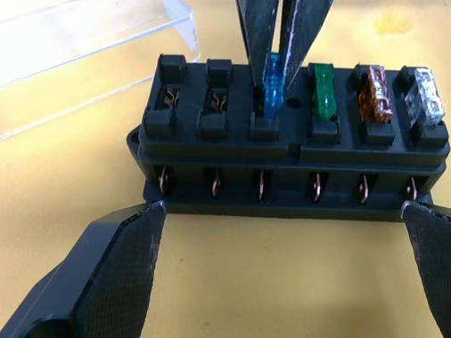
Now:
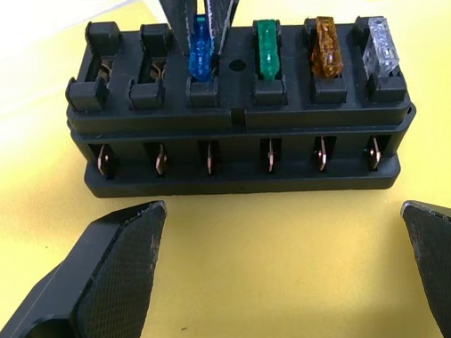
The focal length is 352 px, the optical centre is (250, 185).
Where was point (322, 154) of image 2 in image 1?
[364, 188]
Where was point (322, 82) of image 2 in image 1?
[372, 126]
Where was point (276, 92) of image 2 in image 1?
[332, 132]
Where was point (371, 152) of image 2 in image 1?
[408, 189]
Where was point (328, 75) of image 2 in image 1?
[378, 120]
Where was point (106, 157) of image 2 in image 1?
[166, 177]
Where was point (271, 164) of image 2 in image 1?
[317, 194]
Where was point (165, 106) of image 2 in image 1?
[229, 137]
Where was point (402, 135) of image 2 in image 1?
[438, 177]
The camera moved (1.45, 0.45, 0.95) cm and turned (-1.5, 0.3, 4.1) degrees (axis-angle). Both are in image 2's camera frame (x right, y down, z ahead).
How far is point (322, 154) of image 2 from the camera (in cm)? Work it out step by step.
In image 1: (364, 188)
Lens distortion: small
With the camera's turn undone = (364, 188) rotated by (1.5, -0.3, -4.1) degrees = (362, 171)
Disparity in x = 362 - 322 = 40 px
Pixels from centre = 362 - 250 = 112 px
Depth = (focal length * move right - pixels from centre * move ahead) / disparity = (352 * 1.45 - 112 * 0.95) / 40 = (510.4 - 106.4) / 40 = 404 / 40 = 10.1 cm
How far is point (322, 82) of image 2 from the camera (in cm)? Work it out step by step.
In image 1: (372, 126)
Lens distortion: small
With the camera's turn undone = (372, 126) rotated by (1.5, -0.3, -4.1) degrees = (366, 108)
Disparity in x = 366 - 322 = 44 px
Pixels from centre = 366 - 250 = 116 px
Depth = (focal length * move right - pixels from centre * move ahead) / disparity = (352 * 1.45 - 116 * 0.95) / 44 = (510.4 - 110.2) / 44 = 400.2 / 44 = 9.1 cm
